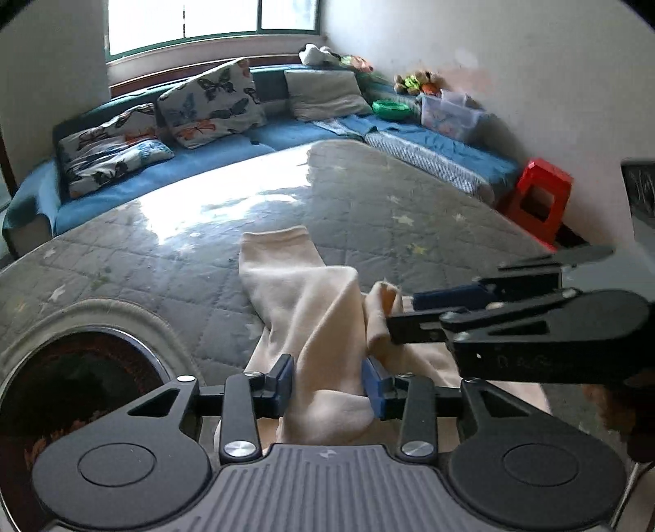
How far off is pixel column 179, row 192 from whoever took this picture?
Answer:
41.4 cm
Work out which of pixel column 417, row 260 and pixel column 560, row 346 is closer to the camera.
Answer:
Pixel column 560, row 346
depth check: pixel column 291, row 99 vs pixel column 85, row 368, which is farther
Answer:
Pixel column 291, row 99
